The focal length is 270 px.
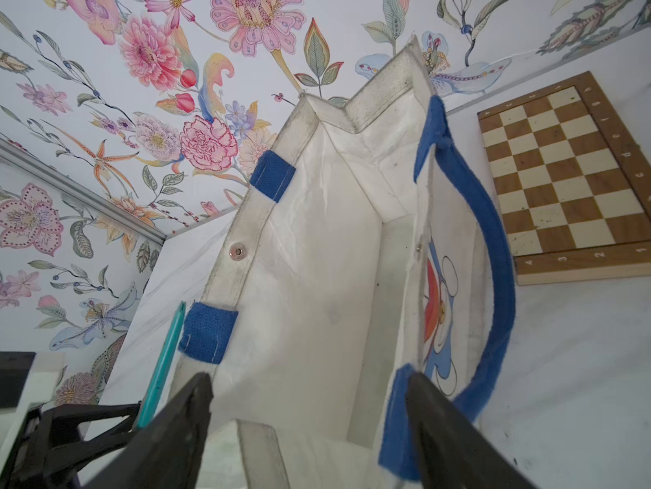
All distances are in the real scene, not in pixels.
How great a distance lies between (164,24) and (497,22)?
20.55 inches

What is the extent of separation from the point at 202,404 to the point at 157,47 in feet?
1.906

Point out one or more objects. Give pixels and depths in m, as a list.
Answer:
- wooden chessboard [585, 177]: 0.299 m

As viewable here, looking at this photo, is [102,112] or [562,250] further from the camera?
[102,112]

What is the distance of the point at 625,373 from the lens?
250 millimetres

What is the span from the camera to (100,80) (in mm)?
503

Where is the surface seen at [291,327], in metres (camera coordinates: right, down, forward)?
(-0.034, 0.072, 0.259)

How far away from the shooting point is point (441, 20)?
1.350ft

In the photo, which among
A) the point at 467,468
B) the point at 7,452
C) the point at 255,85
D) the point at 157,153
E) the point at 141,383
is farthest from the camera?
the point at 157,153

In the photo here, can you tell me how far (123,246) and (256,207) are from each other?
2.657 ft

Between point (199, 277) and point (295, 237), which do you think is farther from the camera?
point (199, 277)

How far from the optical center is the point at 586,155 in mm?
309

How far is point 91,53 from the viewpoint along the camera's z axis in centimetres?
46.4

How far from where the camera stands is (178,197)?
755 millimetres

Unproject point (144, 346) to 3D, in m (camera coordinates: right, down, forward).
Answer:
(-0.445, 0.233, 0.645)

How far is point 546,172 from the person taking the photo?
322mm

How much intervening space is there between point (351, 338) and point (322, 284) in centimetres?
8.0

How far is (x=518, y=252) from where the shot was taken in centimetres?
30.2
